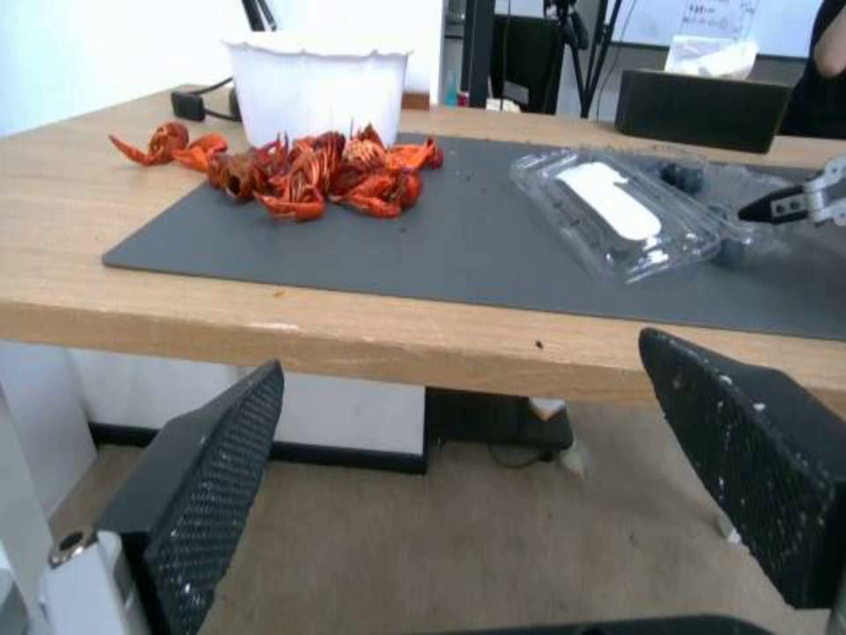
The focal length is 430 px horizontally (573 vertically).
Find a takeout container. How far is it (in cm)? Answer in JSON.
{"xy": [300, 86], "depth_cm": 45.6}
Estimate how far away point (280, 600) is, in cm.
97.1
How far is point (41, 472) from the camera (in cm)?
112.2
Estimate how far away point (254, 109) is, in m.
0.486
